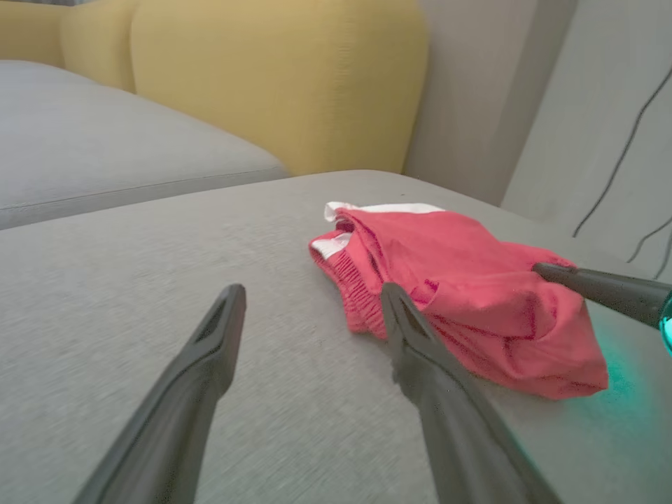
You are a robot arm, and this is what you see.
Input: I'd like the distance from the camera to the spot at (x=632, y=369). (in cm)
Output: Approx. 25.2 cm
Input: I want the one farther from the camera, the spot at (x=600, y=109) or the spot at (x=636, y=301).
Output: The spot at (x=600, y=109)
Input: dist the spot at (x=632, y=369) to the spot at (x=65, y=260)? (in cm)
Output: Approx. 41.8 cm
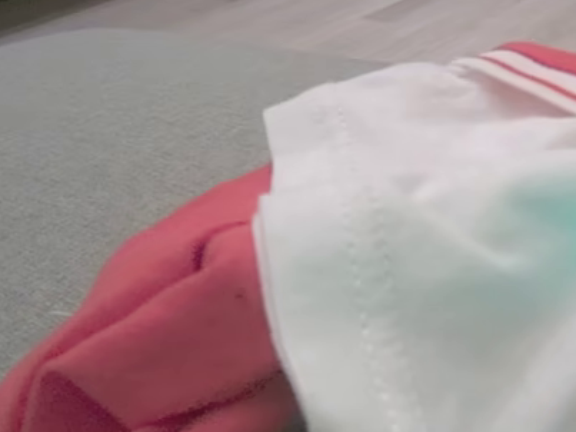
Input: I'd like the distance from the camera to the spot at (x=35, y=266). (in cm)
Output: Approx. 26.2 cm
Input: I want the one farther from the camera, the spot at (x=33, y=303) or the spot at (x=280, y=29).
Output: The spot at (x=280, y=29)
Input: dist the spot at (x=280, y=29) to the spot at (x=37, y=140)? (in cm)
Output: Approx. 152.4 cm
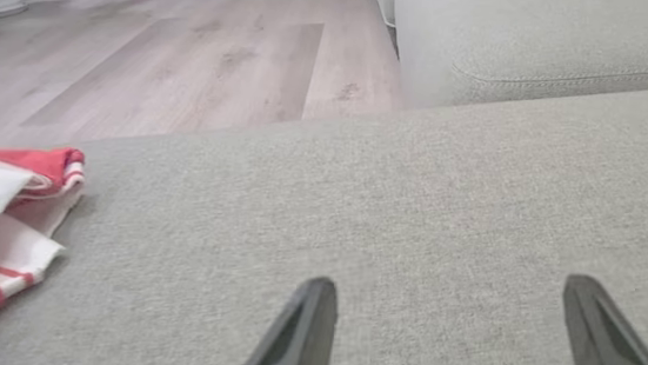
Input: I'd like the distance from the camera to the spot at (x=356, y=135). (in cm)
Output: Approx. 37.7 cm
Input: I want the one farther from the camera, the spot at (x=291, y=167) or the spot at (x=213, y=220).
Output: The spot at (x=291, y=167)
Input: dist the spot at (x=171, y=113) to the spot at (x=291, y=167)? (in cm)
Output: Approx. 133.3 cm
